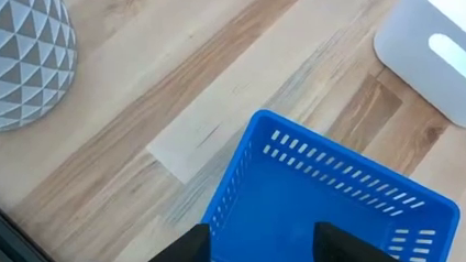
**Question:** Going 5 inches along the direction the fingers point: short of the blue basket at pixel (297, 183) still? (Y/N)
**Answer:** Y

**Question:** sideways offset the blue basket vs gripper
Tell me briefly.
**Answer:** Something like 1.7 inches right.

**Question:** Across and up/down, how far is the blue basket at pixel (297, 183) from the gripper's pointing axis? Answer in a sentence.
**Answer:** Move the gripper 1.7 inches right and 1.8 inches down.

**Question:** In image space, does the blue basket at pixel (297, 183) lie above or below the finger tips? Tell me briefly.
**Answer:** The blue basket at pixel (297, 183) appears above the finger tips in the picture.

